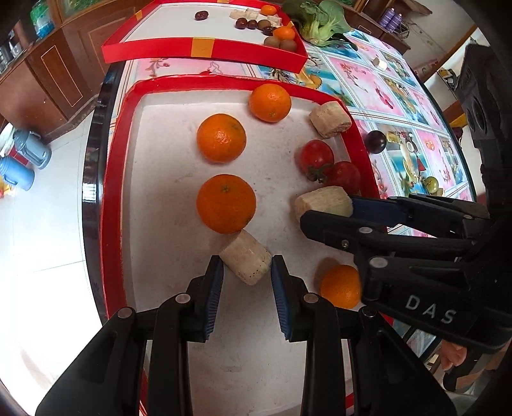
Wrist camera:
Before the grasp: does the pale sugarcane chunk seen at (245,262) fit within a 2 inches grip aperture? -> yes
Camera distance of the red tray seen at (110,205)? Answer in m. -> The red tray seen at (110,205) sits about 0.100 metres away.
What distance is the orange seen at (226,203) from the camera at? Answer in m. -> Approximately 0.109 metres.
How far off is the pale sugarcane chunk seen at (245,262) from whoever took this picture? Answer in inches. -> The depth is 4.3 inches.
